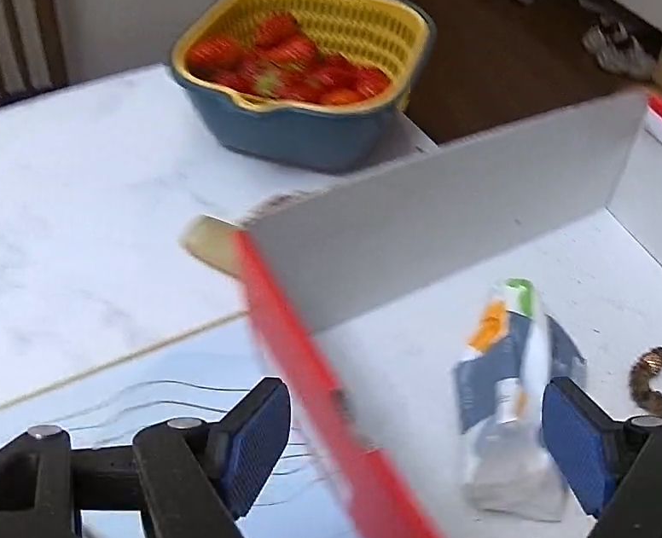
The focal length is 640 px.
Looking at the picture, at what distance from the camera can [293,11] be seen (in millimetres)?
502

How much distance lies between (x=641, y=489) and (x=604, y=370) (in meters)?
0.31

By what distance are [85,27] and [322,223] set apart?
1.07 metres

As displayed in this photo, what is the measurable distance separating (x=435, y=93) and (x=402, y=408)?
158.7cm

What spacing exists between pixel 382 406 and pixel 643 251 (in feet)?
0.73

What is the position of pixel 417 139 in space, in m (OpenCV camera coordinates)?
(0.067, -0.101, 0.488)

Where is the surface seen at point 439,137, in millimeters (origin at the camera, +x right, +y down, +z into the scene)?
(286, -350, 1659)

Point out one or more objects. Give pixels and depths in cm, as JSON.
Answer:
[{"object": "red-edged white cardboard box", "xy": [449, 199], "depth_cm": 34.1}]

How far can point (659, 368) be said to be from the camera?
0.34 m

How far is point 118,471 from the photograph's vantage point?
0.306 ft

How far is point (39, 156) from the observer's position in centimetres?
47.0

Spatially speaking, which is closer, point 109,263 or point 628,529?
point 628,529

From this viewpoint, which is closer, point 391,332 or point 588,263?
point 391,332

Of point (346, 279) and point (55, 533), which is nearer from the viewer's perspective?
point (55, 533)

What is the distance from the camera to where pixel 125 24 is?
1.18 meters

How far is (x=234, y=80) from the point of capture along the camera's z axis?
0.42m

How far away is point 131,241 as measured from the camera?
1.367 feet

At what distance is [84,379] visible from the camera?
35.1 cm
